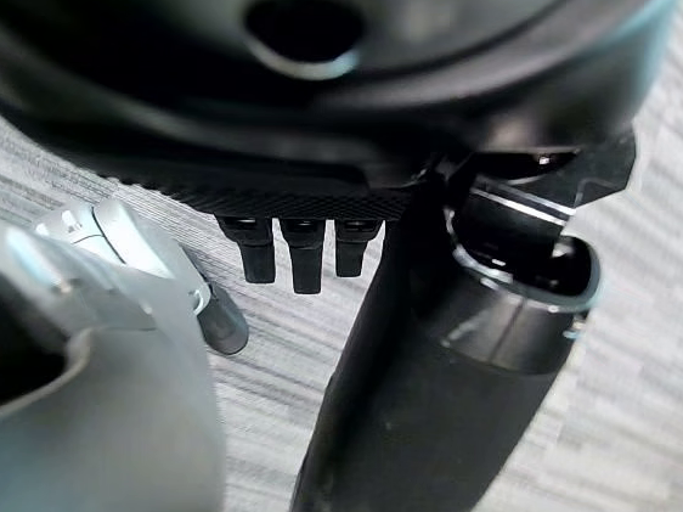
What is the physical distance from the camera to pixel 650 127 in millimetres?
855

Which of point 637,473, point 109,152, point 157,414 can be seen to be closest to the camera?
point 109,152

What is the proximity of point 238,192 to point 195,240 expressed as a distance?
1.753 feet

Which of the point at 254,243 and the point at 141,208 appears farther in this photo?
the point at 141,208

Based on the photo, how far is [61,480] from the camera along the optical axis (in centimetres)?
11.4

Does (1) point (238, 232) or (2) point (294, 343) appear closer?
(1) point (238, 232)

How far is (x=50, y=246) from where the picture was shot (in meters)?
0.208

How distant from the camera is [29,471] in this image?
0.107 m

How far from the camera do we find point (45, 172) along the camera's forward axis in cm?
53.7

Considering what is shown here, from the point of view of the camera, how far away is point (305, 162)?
64 millimetres

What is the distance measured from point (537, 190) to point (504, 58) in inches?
1.14

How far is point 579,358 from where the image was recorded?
763mm

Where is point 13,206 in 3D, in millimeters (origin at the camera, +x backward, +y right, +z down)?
(-525, -451, -67)

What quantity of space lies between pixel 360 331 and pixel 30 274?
6.44 inches

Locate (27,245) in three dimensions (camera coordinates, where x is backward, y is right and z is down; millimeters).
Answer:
(-187, -155, -5)

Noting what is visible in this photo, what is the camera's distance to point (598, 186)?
0.238 ft

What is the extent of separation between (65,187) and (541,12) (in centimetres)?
64.8

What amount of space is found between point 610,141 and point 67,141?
0.092 meters

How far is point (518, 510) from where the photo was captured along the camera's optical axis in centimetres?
70.3

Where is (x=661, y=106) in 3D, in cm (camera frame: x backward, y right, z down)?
(-86.9, 75.2, -35.0)

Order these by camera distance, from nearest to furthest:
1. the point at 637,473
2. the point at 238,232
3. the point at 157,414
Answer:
the point at 238,232, the point at 157,414, the point at 637,473

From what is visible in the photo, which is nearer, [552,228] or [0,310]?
[552,228]

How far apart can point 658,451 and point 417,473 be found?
1.098 meters
